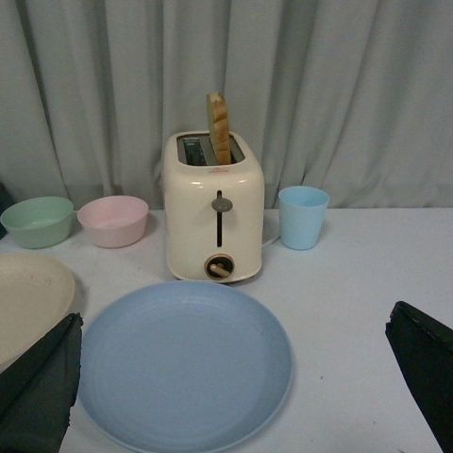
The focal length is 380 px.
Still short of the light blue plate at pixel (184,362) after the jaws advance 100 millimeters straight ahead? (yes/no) Yes.
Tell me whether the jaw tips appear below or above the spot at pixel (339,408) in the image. Above.
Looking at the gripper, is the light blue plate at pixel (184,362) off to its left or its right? Left.
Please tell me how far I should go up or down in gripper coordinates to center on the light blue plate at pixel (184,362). 257 millimeters down.
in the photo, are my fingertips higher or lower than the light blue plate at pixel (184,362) Higher.
